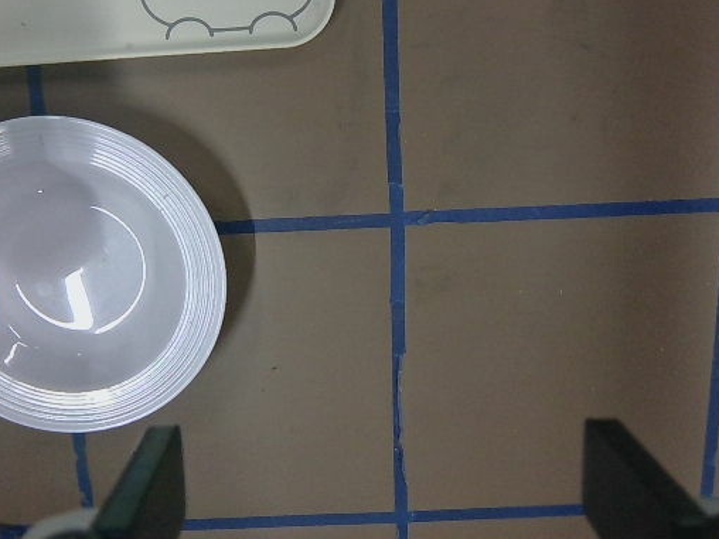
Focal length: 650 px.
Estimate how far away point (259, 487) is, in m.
0.51
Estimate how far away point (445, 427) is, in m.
0.50
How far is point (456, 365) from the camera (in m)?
0.49
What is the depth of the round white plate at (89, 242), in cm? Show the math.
Actual size ≈ 22.5 cm
Edges: (10, 121), (127, 422)
Size in the image = √((127 - 10)² + (422 - 121)²) = 323 px
Distance = focal length · actual size / size in the image = 650 · 22.5 / 323 = 45.3 cm
